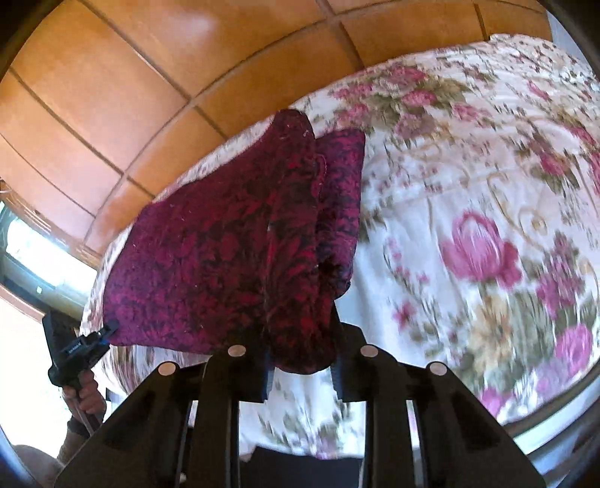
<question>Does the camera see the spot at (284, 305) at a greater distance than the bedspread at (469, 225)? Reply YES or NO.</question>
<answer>NO</answer>
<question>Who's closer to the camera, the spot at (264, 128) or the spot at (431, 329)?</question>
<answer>The nearer one is the spot at (431, 329).</answer>
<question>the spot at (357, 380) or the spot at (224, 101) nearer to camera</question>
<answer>The spot at (357, 380) is in front.</answer>
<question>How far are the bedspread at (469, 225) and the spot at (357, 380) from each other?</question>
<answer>Around 0.151 metres.</answer>
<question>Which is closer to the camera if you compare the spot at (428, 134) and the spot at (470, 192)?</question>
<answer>The spot at (470, 192) is nearer.</answer>
